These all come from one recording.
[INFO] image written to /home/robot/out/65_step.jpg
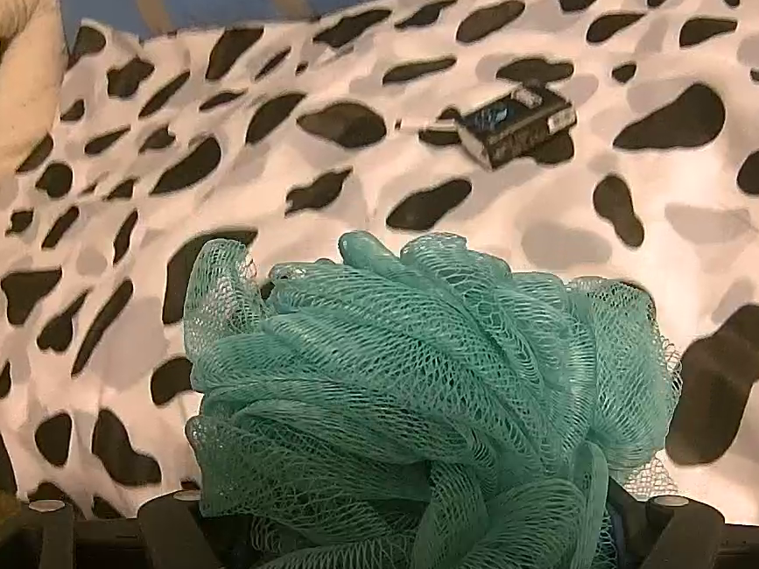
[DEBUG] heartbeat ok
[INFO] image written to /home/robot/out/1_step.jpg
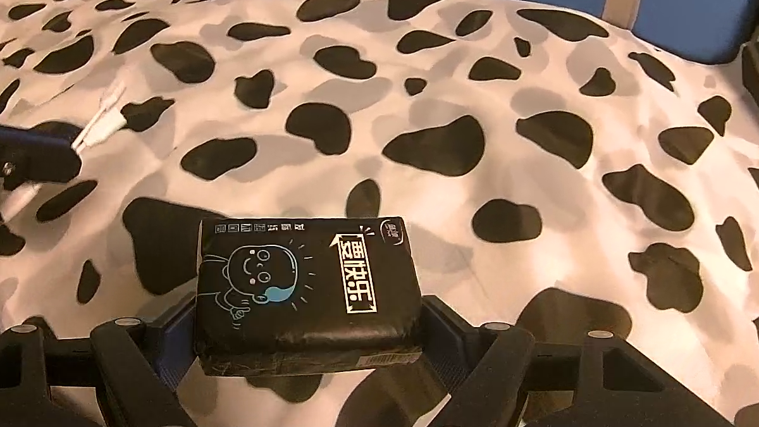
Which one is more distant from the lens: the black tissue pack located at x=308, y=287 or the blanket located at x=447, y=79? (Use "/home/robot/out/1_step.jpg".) The blanket
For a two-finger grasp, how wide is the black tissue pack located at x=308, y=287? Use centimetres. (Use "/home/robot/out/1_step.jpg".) 6.0 centimeters
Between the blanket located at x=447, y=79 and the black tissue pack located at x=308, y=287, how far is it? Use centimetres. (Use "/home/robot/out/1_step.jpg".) 35.2 centimeters
